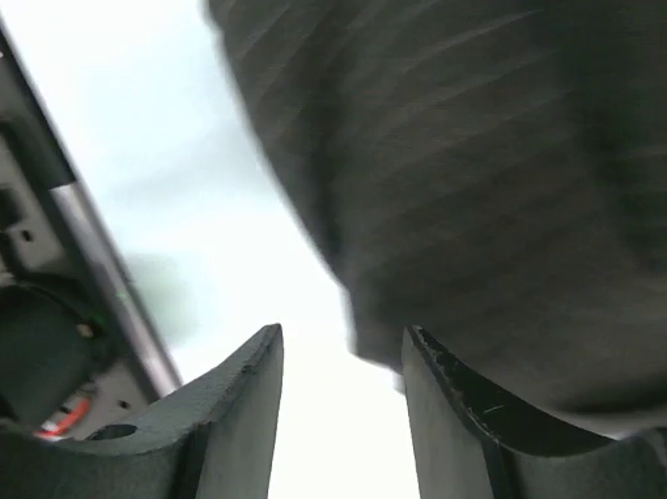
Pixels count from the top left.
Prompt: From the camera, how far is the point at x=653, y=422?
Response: 0.194 m.

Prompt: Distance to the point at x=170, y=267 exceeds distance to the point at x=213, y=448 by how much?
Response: 0.170 m.

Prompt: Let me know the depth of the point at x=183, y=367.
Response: 0.268 m.

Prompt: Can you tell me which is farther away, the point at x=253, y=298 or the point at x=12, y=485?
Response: The point at x=253, y=298.

